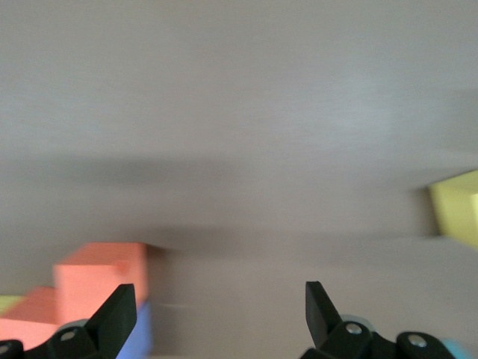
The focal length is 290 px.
Along the tool axis, the yellow block at (453, 194) sits beyond the tool tip by 0.125 m.
The Euclidean distance from the gripper fingertips to the light blue block at (138, 345) is 0.213 m.
From the end effector fingertips to the orange block at (88, 274) it is 0.157 m.
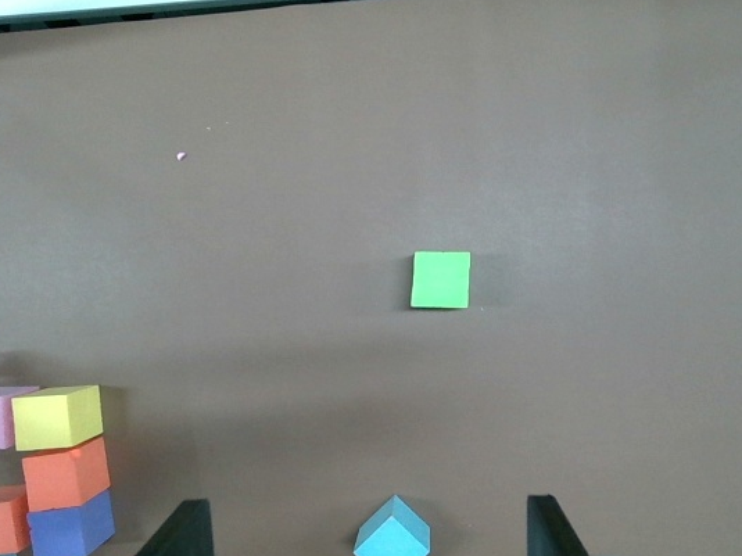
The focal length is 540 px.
Along the tool axis, the small matte green cube sits beyond the tool tip by 0.407 m.
